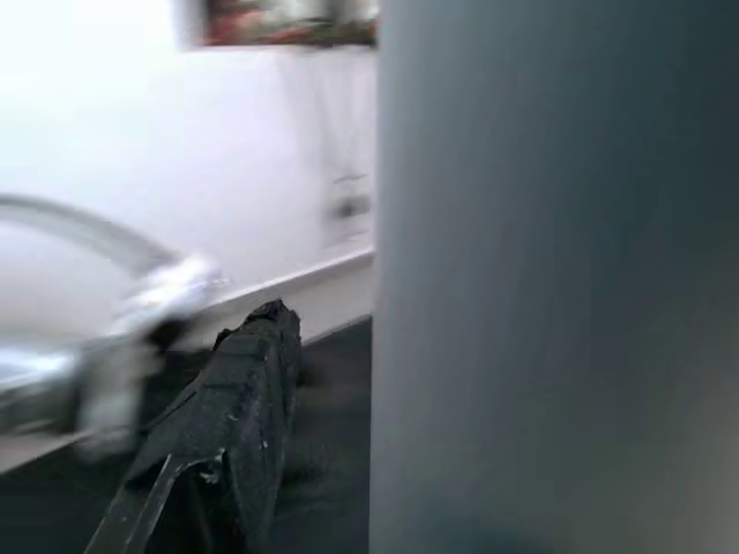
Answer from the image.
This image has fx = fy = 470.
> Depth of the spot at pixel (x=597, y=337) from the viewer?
Approximately 4.0 cm.
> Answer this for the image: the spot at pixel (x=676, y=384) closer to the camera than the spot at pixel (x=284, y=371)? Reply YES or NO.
YES
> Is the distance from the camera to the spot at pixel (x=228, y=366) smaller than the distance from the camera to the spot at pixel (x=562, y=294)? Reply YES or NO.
NO
